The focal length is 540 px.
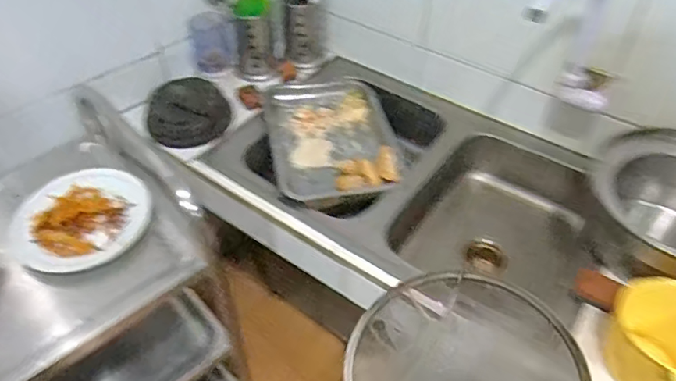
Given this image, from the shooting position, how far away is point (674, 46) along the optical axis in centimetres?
90.8

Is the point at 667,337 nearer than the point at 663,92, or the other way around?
the point at 667,337

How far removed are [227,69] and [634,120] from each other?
85.5 centimetres

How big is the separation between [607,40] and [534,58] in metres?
0.136

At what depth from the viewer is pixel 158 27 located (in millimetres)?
1245

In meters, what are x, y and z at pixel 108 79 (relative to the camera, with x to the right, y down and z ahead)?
(-0.477, -0.231, 1.122)

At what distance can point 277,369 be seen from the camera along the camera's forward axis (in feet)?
4.931

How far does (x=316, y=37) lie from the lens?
127.9cm

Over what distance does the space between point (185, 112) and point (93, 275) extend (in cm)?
40.1

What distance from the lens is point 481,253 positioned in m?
1.121

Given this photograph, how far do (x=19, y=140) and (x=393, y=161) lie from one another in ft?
2.502

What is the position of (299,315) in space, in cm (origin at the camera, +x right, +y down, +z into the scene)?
(-10.8, 34.8, 151.3)

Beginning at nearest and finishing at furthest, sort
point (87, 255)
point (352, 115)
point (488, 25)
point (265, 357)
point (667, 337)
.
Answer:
point (667, 337)
point (87, 255)
point (488, 25)
point (352, 115)
point (265, 357)

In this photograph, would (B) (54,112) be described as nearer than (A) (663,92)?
No

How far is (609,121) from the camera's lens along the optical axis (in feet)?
3.336

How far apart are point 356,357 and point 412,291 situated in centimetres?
10.2

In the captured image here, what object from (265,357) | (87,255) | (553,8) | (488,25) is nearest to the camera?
(87,255)

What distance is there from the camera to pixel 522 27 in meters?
1.040

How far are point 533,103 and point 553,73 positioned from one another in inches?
3.35

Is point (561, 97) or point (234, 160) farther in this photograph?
point (234, 160)

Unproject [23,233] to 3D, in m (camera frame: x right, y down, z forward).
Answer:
(-0.514, 0.069, 0.883)

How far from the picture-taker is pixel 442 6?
1129 mm

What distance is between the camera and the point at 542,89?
1.056m
